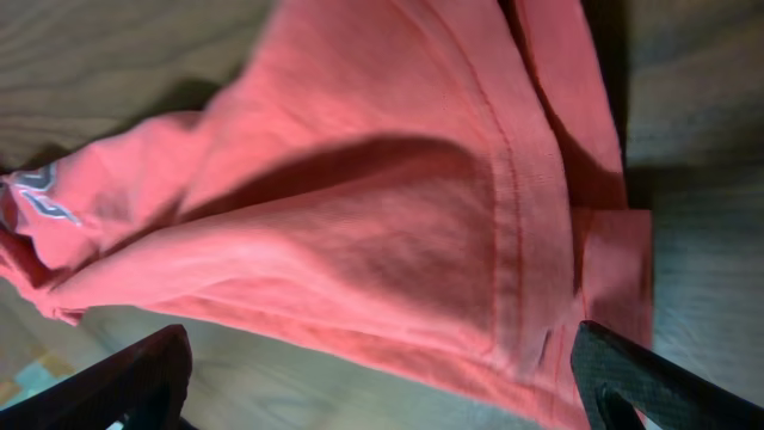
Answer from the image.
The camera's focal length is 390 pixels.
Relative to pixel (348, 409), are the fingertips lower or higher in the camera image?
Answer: higher
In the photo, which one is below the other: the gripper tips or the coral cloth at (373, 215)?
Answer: the gripper tips
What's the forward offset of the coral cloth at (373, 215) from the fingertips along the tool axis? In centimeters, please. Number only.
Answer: 3.3
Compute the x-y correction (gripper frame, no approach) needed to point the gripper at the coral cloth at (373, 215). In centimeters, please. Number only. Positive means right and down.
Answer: [-0.2, -2.2]
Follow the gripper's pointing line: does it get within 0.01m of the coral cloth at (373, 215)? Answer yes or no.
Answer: no
